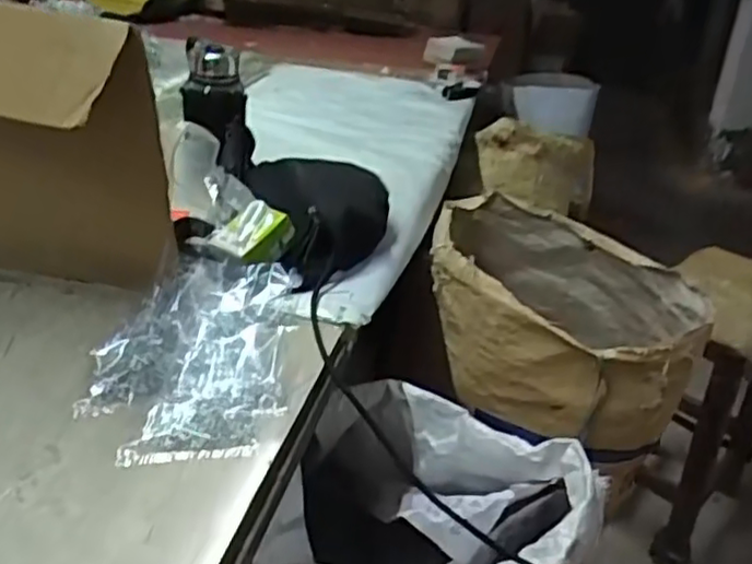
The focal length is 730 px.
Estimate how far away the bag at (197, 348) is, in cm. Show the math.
Endpoints: (74, 403), (286, 404)
Actual size ~ 17.7 cm
Apparent size = sqrt((286 - 74)**2 + (404 - 403)**2) = 212 px
Distance = focal length * actual size / apparent size = 730 * 17.7 / 212 = 60.9 cm
